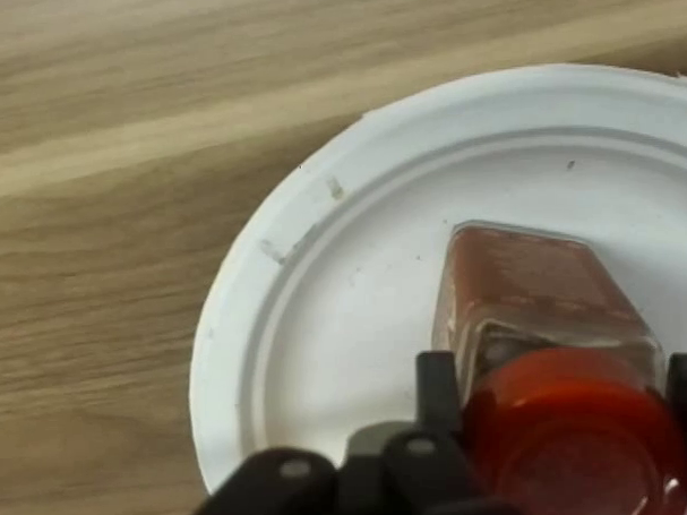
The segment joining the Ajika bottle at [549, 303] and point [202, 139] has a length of 119 mm.
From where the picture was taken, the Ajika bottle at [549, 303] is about 175 mm away.
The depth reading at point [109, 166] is 254 mm.
